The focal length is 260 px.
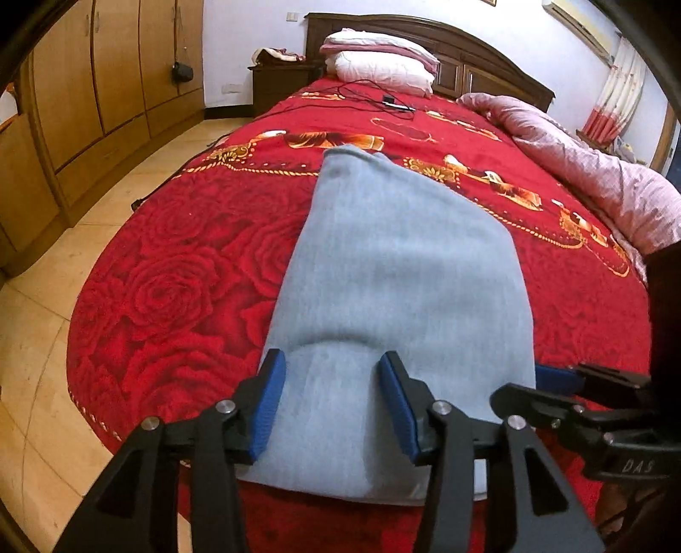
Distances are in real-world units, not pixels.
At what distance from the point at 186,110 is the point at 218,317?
7.487ft

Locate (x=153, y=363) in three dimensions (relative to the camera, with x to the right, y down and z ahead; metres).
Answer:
(-0.103, 0.043, 0.124)

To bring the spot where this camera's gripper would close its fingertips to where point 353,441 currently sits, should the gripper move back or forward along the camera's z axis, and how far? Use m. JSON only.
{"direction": "back", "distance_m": 0.039}

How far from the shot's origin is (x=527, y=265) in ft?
0.680

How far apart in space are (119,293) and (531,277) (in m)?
0.360

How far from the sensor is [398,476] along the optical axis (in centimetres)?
8.4

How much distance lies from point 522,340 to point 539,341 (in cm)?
6.8

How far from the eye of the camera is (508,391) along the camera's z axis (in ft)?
0.330

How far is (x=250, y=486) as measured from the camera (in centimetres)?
9.3

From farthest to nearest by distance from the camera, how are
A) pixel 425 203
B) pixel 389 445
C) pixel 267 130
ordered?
1. pixel 267 130
2. pixel 425 203
3. pixel 389 445

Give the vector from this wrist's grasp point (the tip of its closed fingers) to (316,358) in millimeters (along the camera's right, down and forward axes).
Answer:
(-5, -4, -17)

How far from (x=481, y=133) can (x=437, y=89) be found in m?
1.149

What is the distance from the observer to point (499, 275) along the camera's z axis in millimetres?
136

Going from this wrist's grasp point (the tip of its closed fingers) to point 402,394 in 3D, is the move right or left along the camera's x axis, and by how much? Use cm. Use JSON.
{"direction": "right", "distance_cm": 2.6}

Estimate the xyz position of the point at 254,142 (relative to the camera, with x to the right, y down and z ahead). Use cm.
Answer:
(-10.4, -20.8, 31.5)

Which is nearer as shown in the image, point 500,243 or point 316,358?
point 316,358

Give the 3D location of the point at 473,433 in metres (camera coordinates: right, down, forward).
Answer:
(0.046, 0.045, 0.064)

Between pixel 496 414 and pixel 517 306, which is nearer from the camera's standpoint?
pixel 496 414

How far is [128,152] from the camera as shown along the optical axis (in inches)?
42.97

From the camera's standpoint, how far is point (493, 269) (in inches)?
5.41

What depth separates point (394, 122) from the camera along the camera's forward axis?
51.3cm

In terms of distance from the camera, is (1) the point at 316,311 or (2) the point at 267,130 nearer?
(1) the point at 316,311

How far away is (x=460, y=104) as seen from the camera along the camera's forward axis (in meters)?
1.159

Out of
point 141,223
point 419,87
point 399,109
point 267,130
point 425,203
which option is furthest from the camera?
point 419,87

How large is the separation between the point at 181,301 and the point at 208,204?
11.9 cm

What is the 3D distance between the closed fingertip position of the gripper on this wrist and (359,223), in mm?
74

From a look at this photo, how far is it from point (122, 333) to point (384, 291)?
0.168 meters
